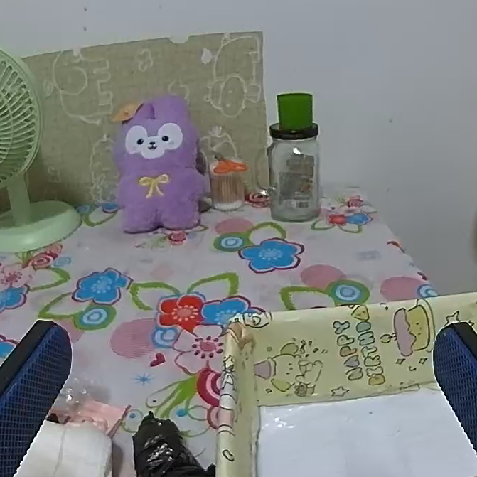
Distance from camera: which is greater, the yellow cartoon-print box or the purple plush? Reply in plain English.

In this photo, of the yellow cartoon-print box and the purple plush, the more distant one is the purple plush.

Could you tell me whether the purple plush would fit into a gap 5.4 centimeters wide? (yes/no)

no

Quick one: depth of the cloth at (146, 305)? Round it. Reply in plain English.

Along the camera's viewing axis, the cloth at (146, 305) is 48 centimeters out.

Q: distance between the yellow cartoon-print box at (367, 350) and the cloth at (146, 305)? Round it. Reply in plain English.

The Euclidean distance from the yellow cartoon-print box at (367, 350) to the cloth at (146, 305) measures 27 centimeters.

